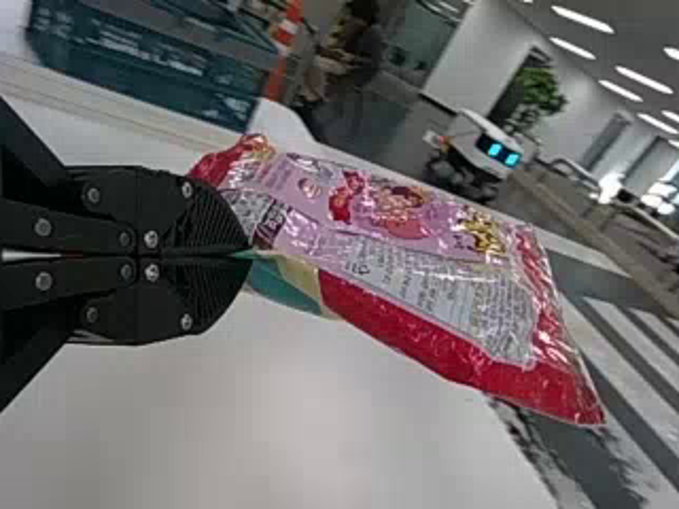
(1) what is distance of point column 601, row 217 to the camera
Measure in cm.
Solution: 664 cm
(2) Give the 3D distance separating point column 425, row 484 and point column 170, row 128. Measure in cm.
Solution: 57 cm
(3) Of point column 563, row 200 and point column 660, row 361, which is a longer way from the camera?
Solution: Point column 563, row 200
(4) Point column 170, row 128 or point column 597, row 230, farther from camera?
Solution: Point column 597, row 230
